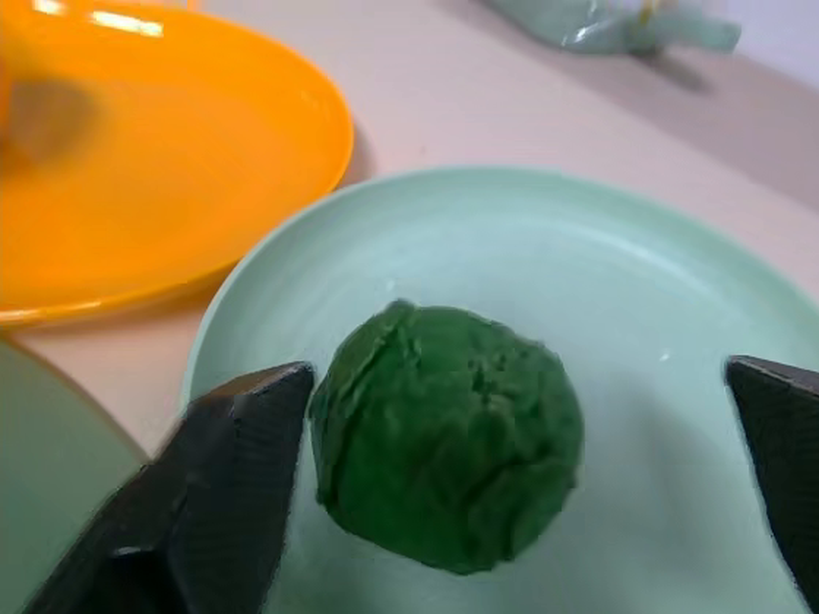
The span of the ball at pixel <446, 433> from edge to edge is 5.0 centimetres.
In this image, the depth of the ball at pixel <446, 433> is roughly 9.2 centimetres.
